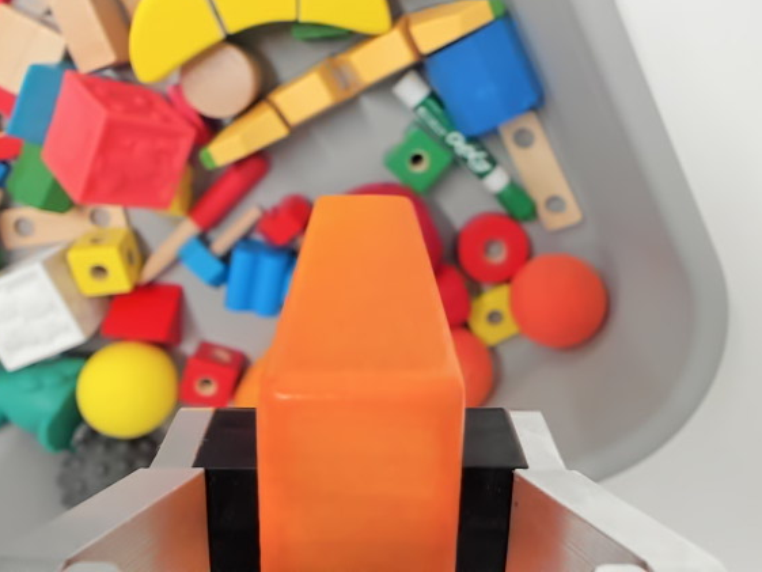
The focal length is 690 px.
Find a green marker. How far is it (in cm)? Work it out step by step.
Position in the image: (412, 90)
Edge pixels: (402, 79), (529, 219)
Apparent size = √((529 - 402)² + (219 - 79)²) = 189 px
Physical size ≈ 12.0 cm
Depth = focal length · physical size / apparent size = 690 · 12.0 / 189 = 43.8 cm
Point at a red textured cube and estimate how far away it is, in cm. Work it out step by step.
Position in the image: (120, 144)
Edge pixels: (49, 128), (185, 164)
Apparent size = √((185 - 49)² + (164 - 128)²) = 141 px
Physical size ≈ 7.6 cm
Depth = focal length · physical size / apparent size = 690 · 7.6 / 141 = 37.2 cm
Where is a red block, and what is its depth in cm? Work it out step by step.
Position in the image: (143, 314)
Edge pixels: (109, 310), (179, 315)
Apparent size = √((179 - 109)² + (315 - 310)²) = 70 px
Physical size ≈ 4.4 cm
Depth = focal length · physical size / apparent size = 690 · 4.4 / 70 = 43.4 cm
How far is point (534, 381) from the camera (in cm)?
46.2
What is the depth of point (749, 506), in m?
0.53
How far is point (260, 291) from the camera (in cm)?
43.8
